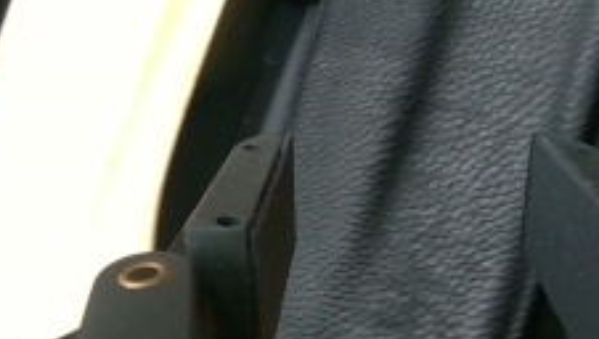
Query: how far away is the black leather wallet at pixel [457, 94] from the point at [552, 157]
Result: 0.074 m
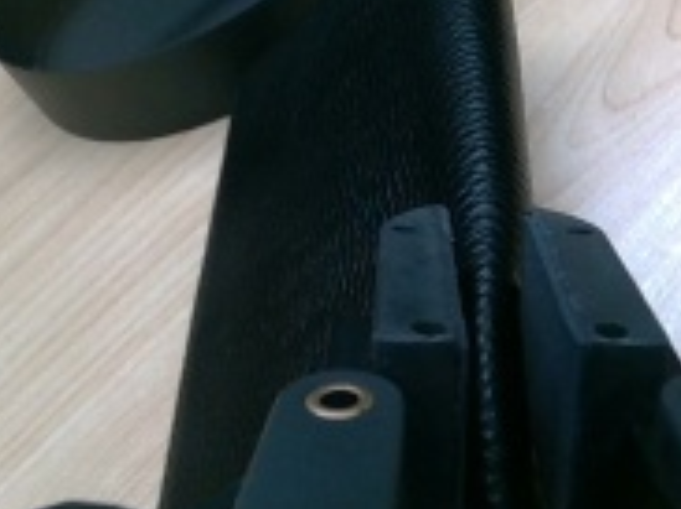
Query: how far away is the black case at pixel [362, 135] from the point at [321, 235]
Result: 0.024 m
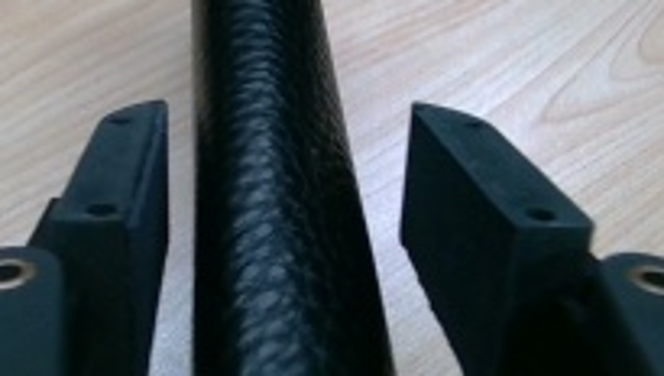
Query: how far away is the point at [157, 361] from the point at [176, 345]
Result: 0.006 m
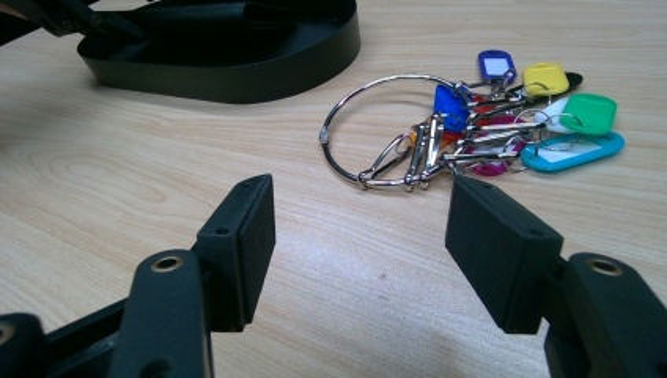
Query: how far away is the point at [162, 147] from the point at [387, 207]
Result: 0.163 m
